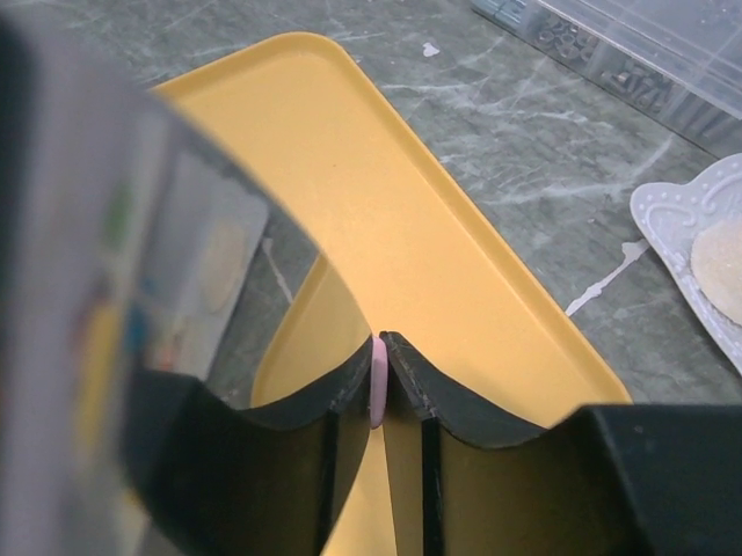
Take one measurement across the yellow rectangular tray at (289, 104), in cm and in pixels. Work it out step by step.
Real size ≈ 13.0 cm
Opposite edges: (270, 345), (459, 189)
Size in the image = √((459 − 270)² + (345 − 189)²) = 245 px
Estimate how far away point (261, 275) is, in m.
0.268
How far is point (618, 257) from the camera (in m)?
0.264
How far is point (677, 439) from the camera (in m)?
0.034
